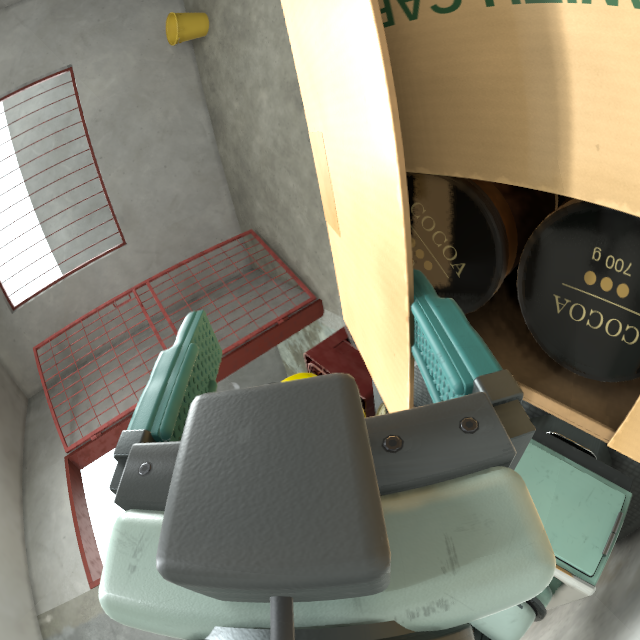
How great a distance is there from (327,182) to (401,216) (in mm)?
121

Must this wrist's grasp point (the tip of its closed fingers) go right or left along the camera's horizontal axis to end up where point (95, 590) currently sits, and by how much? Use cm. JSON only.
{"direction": "left", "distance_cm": 94.9}

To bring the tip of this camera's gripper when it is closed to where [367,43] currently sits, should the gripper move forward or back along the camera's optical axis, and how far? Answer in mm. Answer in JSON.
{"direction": "back", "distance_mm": 78}

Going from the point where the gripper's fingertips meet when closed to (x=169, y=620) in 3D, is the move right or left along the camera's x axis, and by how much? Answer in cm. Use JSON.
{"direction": "left", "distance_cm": 2.1}

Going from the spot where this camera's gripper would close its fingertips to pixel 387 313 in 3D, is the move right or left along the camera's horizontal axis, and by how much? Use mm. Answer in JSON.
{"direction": "right", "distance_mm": 41}

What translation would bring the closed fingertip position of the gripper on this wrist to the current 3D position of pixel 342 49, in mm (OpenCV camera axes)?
(16, -107, -58)

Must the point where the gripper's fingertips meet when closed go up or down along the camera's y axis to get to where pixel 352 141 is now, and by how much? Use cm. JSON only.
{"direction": "up", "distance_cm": 7.8}

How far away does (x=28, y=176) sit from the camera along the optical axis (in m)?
2.534

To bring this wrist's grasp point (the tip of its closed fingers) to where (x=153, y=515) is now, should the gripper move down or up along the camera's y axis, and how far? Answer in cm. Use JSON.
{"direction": "down", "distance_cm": 4.7}

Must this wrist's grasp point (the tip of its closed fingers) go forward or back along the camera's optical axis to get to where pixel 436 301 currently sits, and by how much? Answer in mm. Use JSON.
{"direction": "back", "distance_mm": 37}

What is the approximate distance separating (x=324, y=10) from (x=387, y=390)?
8.53 inches

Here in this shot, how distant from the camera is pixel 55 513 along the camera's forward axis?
1.115 m

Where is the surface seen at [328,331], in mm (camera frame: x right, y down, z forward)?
(66, 89, 2521)

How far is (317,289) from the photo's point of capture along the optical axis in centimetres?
233.3

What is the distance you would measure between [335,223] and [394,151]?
0.132 meters

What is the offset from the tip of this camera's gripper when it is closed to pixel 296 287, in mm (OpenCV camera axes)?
(-179, -255, 2416)

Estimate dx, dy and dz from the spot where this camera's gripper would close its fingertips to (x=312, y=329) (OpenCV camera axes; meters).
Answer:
(-0.055, 0.082, 2.569)

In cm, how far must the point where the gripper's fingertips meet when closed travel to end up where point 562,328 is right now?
16.6

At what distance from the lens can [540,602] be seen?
216 millimetres

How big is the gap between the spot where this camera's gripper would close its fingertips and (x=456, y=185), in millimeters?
132
